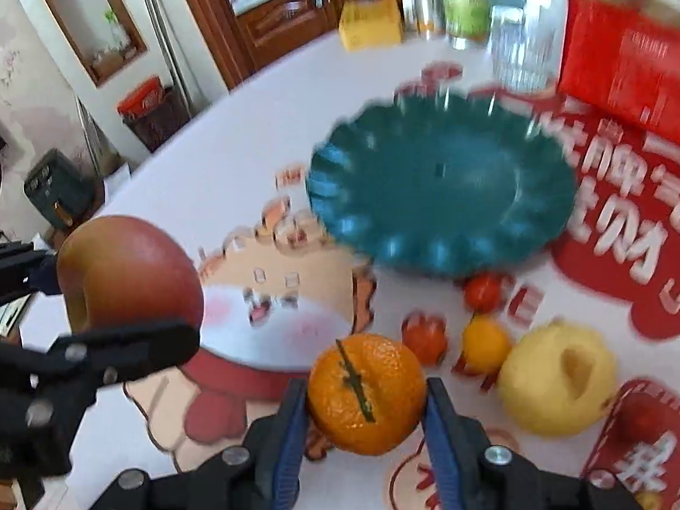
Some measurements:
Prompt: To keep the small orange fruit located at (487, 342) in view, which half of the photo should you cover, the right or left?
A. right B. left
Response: B

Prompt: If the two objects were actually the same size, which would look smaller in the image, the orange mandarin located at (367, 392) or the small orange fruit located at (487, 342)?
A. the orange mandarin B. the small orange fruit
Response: B

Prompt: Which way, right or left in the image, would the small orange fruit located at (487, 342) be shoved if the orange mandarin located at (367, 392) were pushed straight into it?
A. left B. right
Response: B

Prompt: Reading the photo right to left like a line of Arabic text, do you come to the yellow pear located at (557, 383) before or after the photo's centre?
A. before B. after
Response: A

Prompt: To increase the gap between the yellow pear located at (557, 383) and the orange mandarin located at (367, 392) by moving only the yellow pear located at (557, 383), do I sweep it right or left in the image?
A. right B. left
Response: A

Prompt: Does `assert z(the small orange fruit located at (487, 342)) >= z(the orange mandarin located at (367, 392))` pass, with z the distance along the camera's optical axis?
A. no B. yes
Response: B

